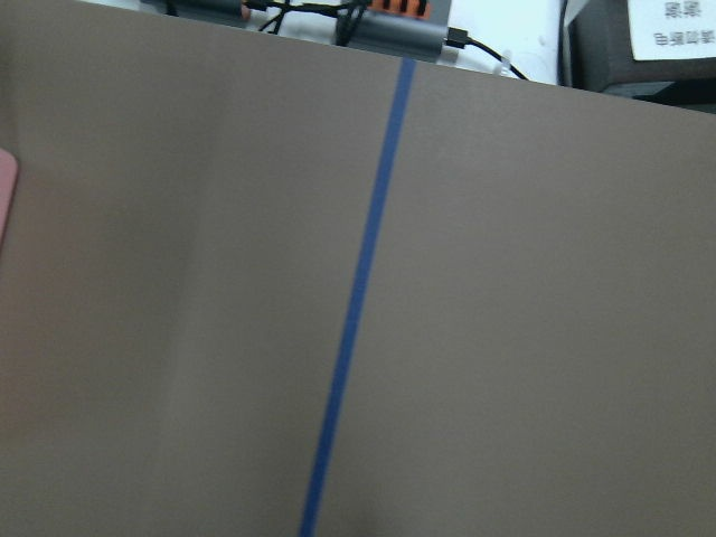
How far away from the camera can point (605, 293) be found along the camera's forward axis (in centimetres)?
36.0

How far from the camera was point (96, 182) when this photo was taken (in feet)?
1.19

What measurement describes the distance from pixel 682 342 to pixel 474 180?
0.18 meters

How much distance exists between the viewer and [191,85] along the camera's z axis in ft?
1.19

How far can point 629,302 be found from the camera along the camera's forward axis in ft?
1.18

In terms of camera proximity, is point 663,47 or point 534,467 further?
point 663,47

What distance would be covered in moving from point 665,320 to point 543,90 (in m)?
0.18

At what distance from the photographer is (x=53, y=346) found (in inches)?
14.10

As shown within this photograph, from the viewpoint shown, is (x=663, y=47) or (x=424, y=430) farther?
(x=663, y=47)

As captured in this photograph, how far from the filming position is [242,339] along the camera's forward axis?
14.12 inches

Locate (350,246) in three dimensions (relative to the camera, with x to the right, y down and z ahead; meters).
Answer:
(-0.006, -0.014, 0.361)

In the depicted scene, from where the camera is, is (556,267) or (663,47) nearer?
(556,267)

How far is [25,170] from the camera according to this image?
0.36 metres

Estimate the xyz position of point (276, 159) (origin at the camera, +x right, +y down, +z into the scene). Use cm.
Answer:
(-5.8, -7.5, 36.2)

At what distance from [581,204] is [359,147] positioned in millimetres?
160

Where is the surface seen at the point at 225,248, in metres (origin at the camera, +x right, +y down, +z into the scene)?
(-0.093, -0.013, 0.360)

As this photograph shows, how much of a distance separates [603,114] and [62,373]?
0.42 m

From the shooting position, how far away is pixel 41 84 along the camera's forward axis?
1.190 ft

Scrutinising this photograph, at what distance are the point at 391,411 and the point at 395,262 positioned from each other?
4.06 inches

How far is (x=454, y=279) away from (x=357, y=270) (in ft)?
0.22

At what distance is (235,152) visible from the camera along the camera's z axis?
14.25 inches
